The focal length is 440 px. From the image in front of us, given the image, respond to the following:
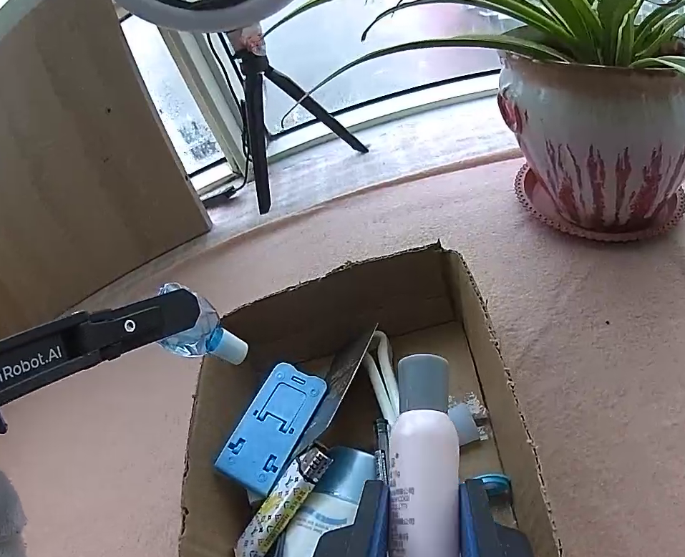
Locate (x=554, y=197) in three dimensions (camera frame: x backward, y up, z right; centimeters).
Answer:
(-31.7, 7.1, 16.1)

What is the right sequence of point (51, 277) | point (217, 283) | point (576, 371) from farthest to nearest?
point (51, 277), point (217, 283), point (576, 371)

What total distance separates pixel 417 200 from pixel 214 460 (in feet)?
0.973

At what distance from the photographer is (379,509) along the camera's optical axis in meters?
0.096

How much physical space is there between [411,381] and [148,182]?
491mm

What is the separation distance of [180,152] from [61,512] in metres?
0.520

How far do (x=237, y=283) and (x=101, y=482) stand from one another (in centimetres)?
22.6

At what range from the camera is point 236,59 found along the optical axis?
45.2 cm

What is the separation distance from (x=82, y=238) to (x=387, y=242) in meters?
0.433

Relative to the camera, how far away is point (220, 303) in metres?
0.417

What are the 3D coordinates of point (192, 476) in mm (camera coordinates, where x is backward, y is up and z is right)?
(-213, -101, -85)

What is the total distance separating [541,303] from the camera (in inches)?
11.11

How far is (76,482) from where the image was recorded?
0.335 metres

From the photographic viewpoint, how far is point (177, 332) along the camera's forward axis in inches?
7.41

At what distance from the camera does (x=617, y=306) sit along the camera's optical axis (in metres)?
0.257

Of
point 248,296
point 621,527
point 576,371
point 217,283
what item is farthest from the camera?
point 217,283

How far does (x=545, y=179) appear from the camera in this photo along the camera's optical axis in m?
0.307

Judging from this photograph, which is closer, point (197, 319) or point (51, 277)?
point (197, 319)

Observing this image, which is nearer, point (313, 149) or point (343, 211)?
point (343, 211)

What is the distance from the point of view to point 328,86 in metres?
0.597

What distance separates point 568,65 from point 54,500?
1.786 feet

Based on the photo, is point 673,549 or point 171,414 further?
point 171,414

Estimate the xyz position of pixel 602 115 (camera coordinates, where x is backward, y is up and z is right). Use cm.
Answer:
(-22.3, 10.8, 14.8)
